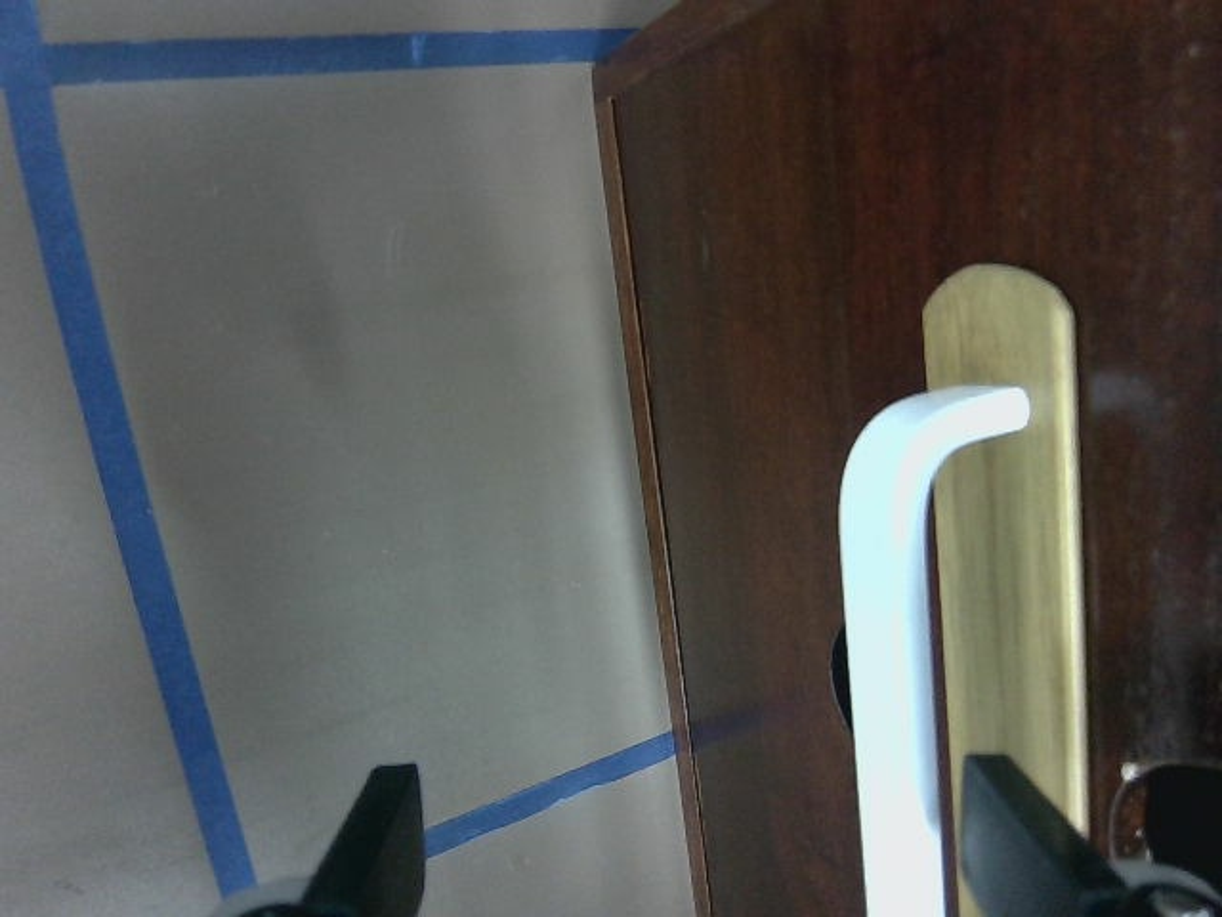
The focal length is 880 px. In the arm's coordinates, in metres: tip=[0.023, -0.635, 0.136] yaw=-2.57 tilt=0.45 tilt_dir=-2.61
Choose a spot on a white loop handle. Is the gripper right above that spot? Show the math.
White loop handle: at (896, 650)
Spot straight below the gripper: (467, 593)
Error right in the image ~ 0.028 m
Error up in the image ~ 0.026 m (as if seen from straight overhead; perspective puts the point's pixel below the landing spot)
Image right, in the arm's axes = (cos(yaw), sin(yaw)) = (cos(-2.57), sin(-2.57)) = (-0.841, -0.541)
Image up, in the arm's axes = (-sin(yaw), cos(yaw)) = (0.541, -0.841)
Move = error right * image right + error up * image up = 0.028 * (-0.841, -0.541) + 0.026 * (0.541, -0.841) = (-0.009, -0.037) m
Target = tip + move = (0.023, -0.635) + (-0.009, -0.037) = (0.014, -0.672) m
Distance to move = sqrt((-0.009)**2 + (-0.037)**2) = 0.038 m
Lined up (within 0.02 m)? 0.038 >= 0.02, so no
